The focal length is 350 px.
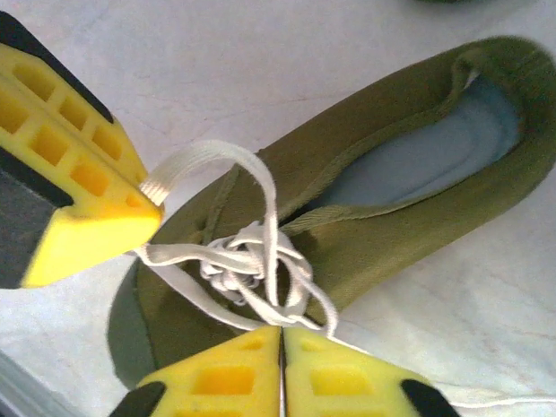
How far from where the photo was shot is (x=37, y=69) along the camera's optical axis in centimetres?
9.8

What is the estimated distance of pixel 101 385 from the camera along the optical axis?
25.2 centimetres

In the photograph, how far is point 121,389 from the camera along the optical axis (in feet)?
0.799

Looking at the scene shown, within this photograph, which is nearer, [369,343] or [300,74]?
[369,343]

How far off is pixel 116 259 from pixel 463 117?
0.249m

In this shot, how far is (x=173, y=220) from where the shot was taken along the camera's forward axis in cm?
20.4

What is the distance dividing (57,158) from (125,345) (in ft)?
0.477

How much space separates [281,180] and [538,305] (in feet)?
0.418

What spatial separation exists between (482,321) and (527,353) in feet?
0.068

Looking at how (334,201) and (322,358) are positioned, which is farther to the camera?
(334,201)

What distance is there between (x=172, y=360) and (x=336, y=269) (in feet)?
0.348

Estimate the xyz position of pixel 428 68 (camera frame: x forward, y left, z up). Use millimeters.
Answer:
(155, -66, 62)

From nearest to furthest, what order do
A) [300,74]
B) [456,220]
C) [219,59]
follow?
[456,220] < [300,74] < [219,59]

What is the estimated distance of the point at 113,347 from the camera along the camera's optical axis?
205 mm

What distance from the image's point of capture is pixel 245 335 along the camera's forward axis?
3.28 inches

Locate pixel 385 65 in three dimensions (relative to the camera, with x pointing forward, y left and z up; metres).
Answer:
(0.207, -0.063, 0.084)

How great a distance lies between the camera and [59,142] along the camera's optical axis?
91 millimetres

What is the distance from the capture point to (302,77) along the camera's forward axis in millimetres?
229

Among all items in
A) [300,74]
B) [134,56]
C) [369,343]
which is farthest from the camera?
[134,56]

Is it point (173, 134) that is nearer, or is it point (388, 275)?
point (388, 275)

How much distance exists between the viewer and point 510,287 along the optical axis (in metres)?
0.161

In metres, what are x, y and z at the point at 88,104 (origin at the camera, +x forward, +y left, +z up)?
(0.110, 0.060, 0.033)

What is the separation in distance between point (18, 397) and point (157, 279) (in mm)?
206
